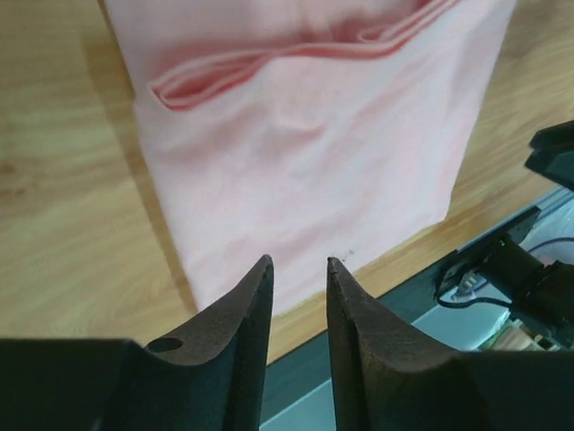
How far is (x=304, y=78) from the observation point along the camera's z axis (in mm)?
175

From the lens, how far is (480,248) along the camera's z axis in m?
0.516

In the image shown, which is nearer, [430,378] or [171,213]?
[430,378]

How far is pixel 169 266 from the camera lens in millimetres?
238

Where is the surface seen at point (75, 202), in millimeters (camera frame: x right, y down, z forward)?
(-92, -6, 181)

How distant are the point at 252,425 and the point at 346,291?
4.0 cm

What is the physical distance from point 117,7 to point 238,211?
4.14 inches

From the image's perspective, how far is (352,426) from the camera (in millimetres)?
79

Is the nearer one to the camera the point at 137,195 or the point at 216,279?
the point at 137,195

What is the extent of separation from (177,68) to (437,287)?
469 millimetres

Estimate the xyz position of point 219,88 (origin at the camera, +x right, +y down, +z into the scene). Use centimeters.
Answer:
(-2.5, -4.6, 15.1)

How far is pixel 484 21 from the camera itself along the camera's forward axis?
225 mm

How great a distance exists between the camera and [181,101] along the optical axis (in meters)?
0.144

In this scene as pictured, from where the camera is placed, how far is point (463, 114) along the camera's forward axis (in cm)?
27.7

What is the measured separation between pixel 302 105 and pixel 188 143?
5.5 cm

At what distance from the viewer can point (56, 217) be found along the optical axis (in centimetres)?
18.0

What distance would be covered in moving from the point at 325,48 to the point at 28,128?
118 millimetres

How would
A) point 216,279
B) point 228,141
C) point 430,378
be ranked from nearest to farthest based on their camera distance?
point 430,378, point 228,141, point 216,279

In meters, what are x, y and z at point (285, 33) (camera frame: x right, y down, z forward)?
(0.000, -0.075, 0.167)

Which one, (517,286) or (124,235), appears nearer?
(124,235)

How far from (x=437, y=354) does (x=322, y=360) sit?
1.345 feet

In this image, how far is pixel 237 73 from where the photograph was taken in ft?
0.501

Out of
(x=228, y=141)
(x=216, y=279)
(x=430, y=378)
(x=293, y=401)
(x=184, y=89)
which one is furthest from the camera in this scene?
(x=293, y=401)
